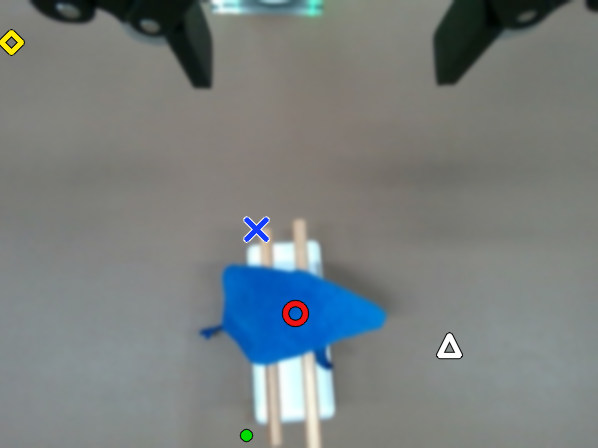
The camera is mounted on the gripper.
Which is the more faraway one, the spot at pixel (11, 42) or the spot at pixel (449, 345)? The spot at pixel (11, 42)
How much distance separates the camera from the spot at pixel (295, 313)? 0.389 m
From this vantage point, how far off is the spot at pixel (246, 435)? 0.496 m
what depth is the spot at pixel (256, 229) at 0.560 m
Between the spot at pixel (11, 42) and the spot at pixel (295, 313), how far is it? 0.663 m
